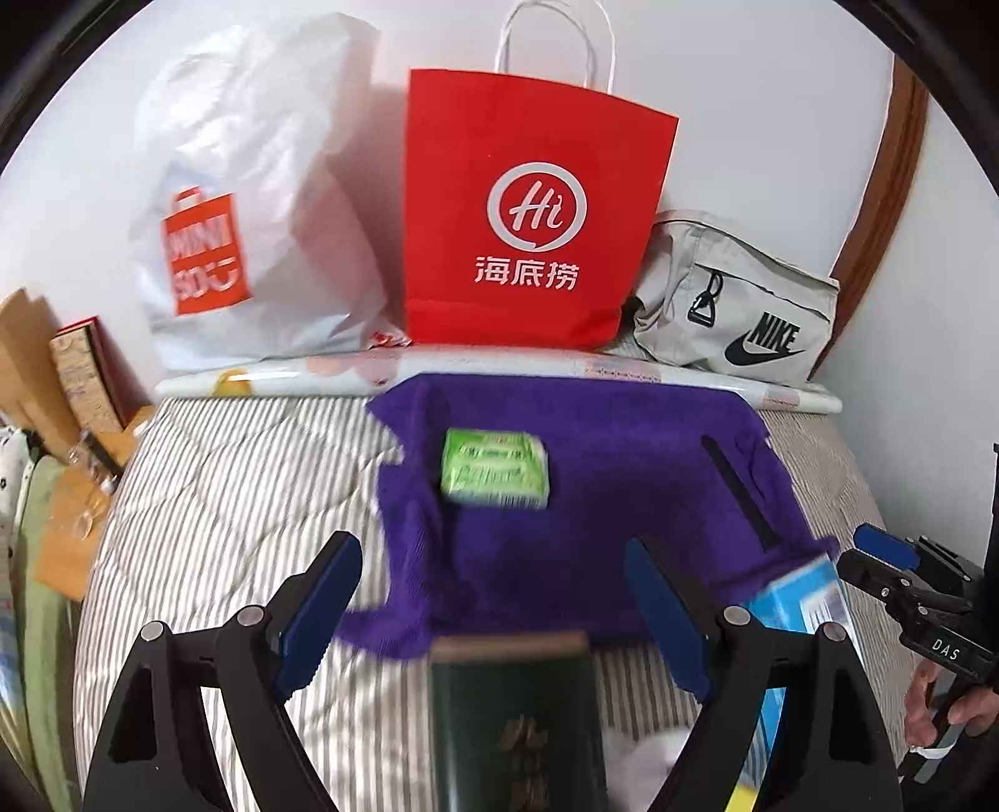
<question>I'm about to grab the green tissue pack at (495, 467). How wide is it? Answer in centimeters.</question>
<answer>7.5 cm</answer>
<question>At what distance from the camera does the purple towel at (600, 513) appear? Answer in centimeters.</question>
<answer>28.2 cm</answer>
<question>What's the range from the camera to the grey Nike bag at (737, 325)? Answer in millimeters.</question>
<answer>355 mm</answer>
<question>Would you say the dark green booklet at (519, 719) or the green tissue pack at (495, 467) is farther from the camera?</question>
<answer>The green tissue pack</answer>
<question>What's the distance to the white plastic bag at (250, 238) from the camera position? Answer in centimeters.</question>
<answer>21.1 cm</answer>
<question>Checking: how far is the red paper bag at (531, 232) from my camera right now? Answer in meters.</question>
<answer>0.301 m</answer>
